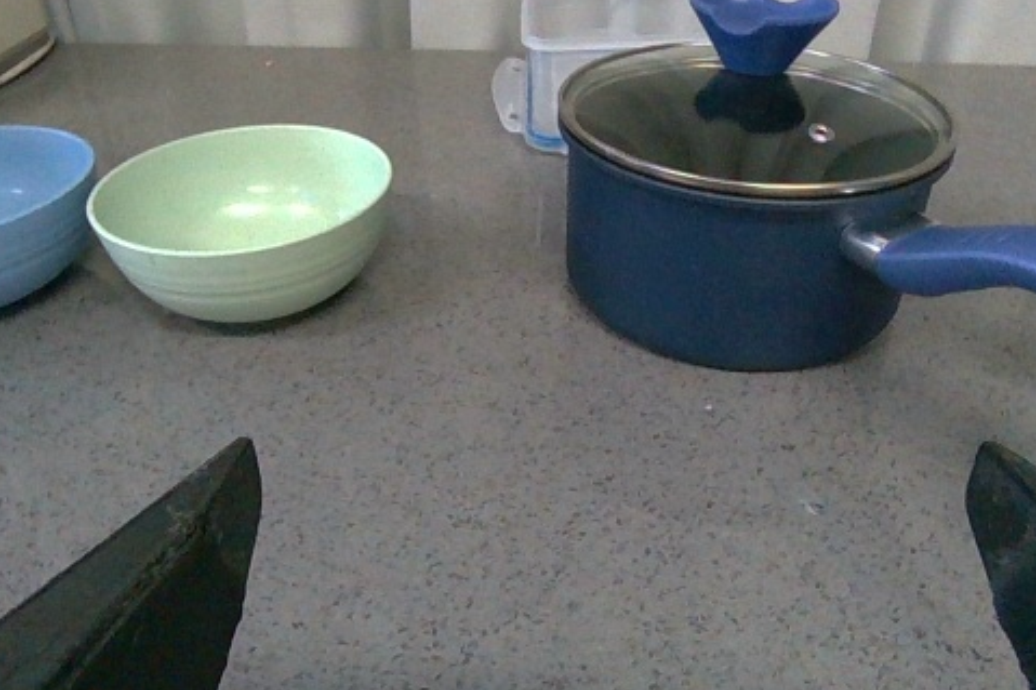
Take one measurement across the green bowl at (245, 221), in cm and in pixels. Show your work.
True size ≈ 12.1 cm
Edge pixels: (91, 223), (383, 223)
Apparent size = 383 - 91 = 292 px
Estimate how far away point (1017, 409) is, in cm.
33.4
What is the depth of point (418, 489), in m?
0.30
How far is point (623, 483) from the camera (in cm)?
30.1
